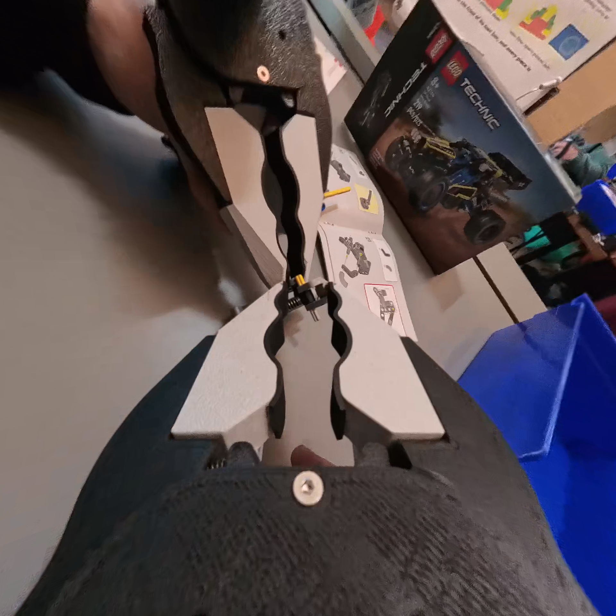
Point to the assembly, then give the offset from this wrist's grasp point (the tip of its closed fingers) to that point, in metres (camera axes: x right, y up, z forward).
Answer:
(313, 294), offset (0.004, -0.006, 0.002)

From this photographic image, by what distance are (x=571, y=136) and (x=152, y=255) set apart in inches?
94.42

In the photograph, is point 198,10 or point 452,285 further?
point 452,285

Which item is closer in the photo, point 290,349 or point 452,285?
point 290,349

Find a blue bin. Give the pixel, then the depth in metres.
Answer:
[549, 416], 0.151 metres

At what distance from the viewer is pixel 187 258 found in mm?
181

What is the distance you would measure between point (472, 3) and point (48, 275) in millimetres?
539

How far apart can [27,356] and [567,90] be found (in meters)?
0.55

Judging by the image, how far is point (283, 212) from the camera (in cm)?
15.6

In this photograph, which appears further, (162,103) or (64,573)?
(162,103)

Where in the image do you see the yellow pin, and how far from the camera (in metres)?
[301,279], 0.156 metres

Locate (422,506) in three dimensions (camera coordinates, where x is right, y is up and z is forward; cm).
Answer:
(2.1, -3.6, 4.7)

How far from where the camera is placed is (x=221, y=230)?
0.20 m

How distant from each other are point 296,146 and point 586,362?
411 mm

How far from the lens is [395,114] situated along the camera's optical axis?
31.1cm

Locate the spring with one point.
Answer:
(293, 303)

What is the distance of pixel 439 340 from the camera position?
298mm

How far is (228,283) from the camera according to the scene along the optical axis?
19.0 centimetres

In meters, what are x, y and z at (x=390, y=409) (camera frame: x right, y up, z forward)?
(0.022, -0.027, 0.068)

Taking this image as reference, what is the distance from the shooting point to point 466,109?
263 mm

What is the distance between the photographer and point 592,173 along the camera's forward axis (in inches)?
55.97
